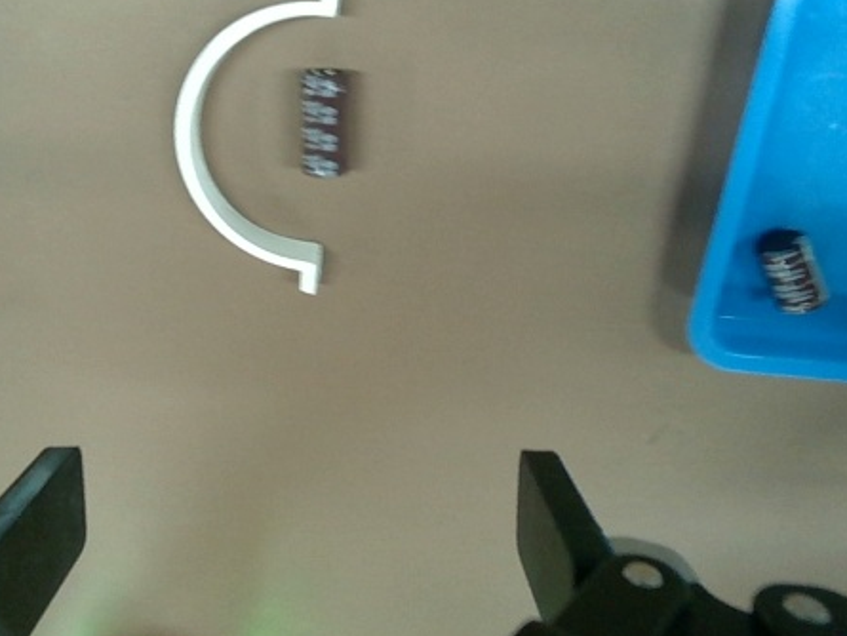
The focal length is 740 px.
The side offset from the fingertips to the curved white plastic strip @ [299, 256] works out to 2.0 centimeters left.
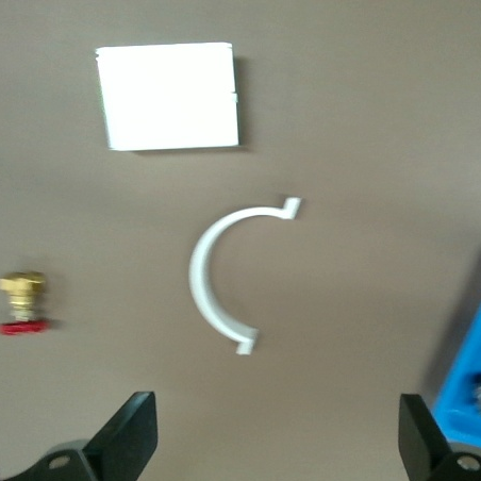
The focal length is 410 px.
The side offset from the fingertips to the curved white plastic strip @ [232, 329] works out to 7.5 centimeters left.
